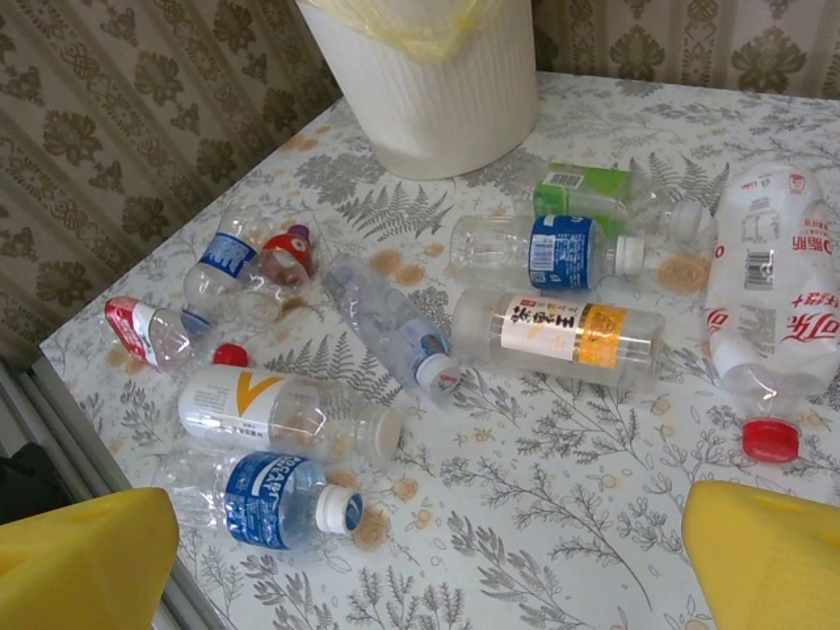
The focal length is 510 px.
Q: Report the 3D vector pointing from the gripper's fingertips to the blue-labelled bottle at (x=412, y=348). Axes: x right, y up, z backward. Units: millimetres.
A: (-10, 9, -312)
